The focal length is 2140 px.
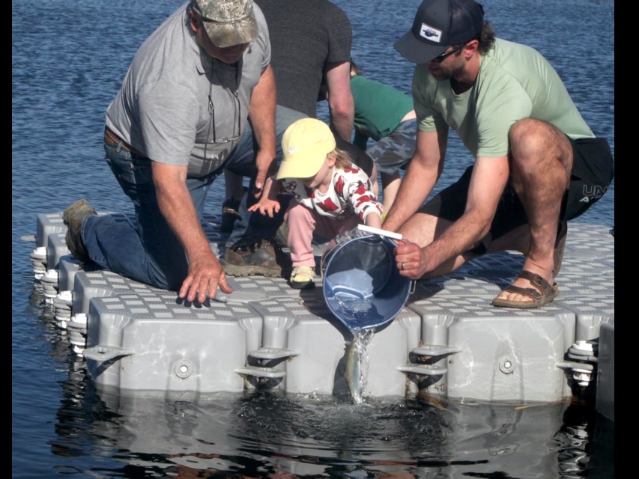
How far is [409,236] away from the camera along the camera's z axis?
999 centimetres

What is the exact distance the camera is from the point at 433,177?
9.93 m

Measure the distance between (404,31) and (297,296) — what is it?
70.4ft

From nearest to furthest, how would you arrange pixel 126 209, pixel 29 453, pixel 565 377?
pixel 29 453 → pixel 565 377 → pixel 126 209

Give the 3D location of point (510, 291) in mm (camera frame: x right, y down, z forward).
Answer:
(844, 230, 9463)

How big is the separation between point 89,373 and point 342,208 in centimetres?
150

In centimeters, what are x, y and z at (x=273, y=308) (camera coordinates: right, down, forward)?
(-20, 30, 912)

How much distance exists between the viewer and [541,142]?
8964mm

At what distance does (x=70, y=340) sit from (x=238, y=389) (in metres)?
1.48

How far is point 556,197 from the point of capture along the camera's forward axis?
9245mm

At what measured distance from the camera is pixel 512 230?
32.8 feet

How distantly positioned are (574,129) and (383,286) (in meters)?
1.21

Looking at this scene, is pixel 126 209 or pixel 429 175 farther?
pixel 126 209

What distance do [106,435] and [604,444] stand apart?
1969 mm

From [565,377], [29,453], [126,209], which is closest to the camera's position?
[29,453]

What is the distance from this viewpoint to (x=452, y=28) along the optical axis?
8.76 meters

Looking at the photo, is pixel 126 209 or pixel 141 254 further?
pixel 126 209

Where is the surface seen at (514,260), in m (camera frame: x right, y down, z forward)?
(1.02, 0.11, 11.19)

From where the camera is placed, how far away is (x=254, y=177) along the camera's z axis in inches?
409

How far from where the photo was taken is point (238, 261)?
1032 cm

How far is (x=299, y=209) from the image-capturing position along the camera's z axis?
9797 mm

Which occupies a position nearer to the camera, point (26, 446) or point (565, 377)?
point (26, 446)

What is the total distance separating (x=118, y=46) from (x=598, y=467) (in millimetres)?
19721
